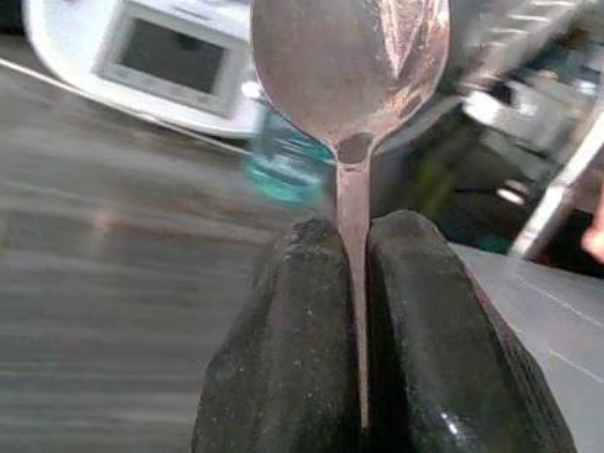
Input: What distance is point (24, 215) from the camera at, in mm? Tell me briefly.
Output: Point (24, 215) is at a depth of 330 millimetres.
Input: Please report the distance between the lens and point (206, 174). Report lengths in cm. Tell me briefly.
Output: Point (206, 174) is at a depth of 48.5 centimetres.
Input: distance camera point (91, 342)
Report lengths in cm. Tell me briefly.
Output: Along the camera's viewing axis, point (91, 342) is 26.1 centimetres out.
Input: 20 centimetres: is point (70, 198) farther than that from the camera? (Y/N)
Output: Y
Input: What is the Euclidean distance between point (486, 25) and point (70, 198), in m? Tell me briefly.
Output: From point (486, 25) to point (70, 198) it is 0.556 metres.
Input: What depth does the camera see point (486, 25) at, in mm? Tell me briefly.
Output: The z-distance from the camera to point (486, 25) is 715 millimetres.
